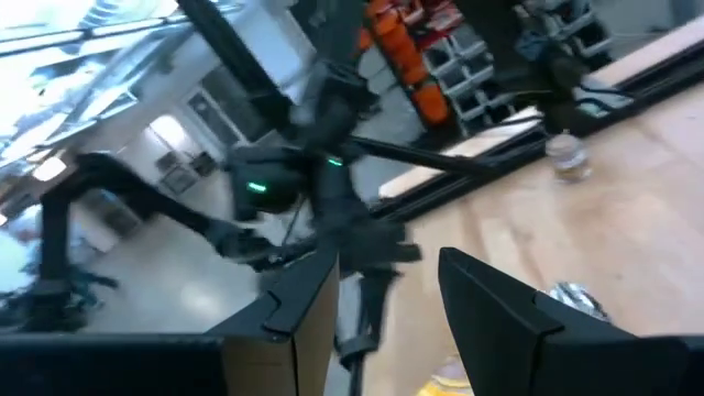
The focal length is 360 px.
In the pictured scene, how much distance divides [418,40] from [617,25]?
1663 mm

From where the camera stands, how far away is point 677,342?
0.117 feet

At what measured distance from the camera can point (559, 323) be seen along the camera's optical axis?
0.198ft

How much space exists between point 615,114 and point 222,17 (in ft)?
1.899

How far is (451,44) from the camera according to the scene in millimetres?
2072

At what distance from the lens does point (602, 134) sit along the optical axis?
20.03 inches

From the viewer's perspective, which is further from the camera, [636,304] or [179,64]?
[179,64]

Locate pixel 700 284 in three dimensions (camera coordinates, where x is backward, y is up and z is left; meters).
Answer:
(-0.294, -0.070, -0.290)

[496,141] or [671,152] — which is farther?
[496,141]

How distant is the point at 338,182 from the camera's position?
0.348m

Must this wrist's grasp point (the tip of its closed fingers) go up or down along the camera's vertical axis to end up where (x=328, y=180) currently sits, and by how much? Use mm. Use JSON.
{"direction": "up", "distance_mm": 37}

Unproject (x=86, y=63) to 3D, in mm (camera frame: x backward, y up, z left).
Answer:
(-3955, 1547, 3010)

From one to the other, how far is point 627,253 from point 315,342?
1.306 feet

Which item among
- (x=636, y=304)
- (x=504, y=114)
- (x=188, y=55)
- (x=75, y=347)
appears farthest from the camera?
(x=188, y=55)

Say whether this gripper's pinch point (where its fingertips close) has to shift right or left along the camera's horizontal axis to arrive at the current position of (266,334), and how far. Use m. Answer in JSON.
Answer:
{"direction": "left", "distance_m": 0.024}

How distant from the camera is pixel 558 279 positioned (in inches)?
14.76

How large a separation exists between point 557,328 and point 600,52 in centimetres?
236.7

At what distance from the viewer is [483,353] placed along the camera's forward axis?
7.8 centimetres

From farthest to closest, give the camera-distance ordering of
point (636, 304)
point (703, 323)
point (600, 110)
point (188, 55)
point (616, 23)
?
point (188, 55)
point (616, 23)
point (600, 110)
point (636, 304)
point (703, 323)

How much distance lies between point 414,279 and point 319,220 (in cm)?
22.8

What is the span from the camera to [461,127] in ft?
7.120

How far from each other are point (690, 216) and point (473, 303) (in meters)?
0.400

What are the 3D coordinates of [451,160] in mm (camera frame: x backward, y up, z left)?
(-573, 65, -159)

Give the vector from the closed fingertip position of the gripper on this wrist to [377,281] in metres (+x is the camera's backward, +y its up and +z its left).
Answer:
(-0.244, -0.062, -0.014)

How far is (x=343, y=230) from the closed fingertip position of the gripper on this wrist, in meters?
0.218

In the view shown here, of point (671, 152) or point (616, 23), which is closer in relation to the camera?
point (671, 152)

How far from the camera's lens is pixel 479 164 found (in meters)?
0.570
